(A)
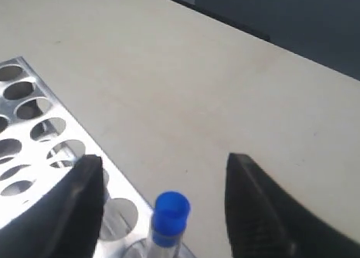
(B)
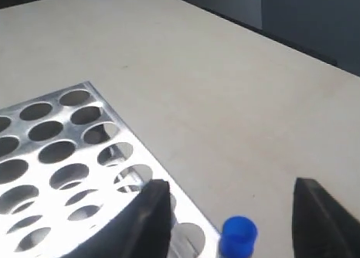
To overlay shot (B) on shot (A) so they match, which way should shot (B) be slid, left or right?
left
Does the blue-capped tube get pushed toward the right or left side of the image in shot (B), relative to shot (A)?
right
